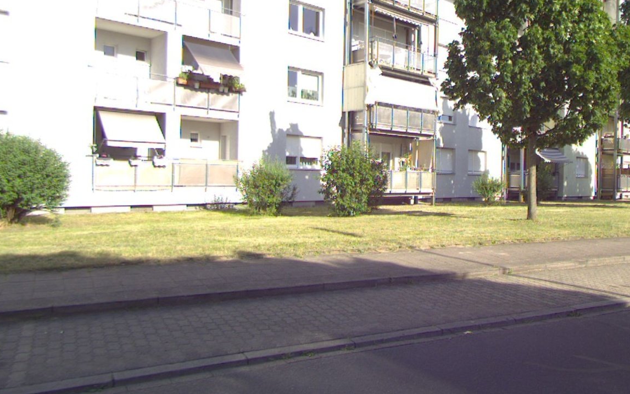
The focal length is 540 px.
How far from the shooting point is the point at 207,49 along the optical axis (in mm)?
20173

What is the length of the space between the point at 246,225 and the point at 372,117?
1268 cm

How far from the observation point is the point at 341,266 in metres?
7.76

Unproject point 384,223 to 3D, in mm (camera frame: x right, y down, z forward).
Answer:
(1658, 598, 12706)

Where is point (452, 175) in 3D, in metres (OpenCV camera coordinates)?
(7.97, -1.17, 30.47)

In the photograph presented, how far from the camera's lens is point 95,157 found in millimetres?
18215

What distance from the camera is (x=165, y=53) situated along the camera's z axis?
19.6 m

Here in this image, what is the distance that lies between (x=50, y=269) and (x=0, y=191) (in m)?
6.87

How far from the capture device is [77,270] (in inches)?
289

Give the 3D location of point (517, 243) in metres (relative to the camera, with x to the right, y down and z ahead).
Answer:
(3.93, 0.86, 10.16)

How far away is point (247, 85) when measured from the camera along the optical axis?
21.7 m

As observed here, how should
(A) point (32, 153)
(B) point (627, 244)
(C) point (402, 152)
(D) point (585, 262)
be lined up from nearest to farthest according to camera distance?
(D) point (585, 262) → (B) point (627, 244) → (A) point (32, 153) → (C) point (402, 152)

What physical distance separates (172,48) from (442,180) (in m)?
16.4

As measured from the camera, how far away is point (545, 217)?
14683 millimetres

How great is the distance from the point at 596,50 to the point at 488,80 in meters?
2.71

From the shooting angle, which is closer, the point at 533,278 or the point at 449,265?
the point at 533,278

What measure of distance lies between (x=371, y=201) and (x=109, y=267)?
13.5 meters

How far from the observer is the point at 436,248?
31.0ft

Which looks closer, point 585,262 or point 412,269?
point 412,269

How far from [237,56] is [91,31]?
5.05m

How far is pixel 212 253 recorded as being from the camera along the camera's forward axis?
8.42 meters

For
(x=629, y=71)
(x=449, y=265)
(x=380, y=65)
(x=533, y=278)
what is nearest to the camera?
(x=533, y=278)

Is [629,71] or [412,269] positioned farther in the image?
[629,71]
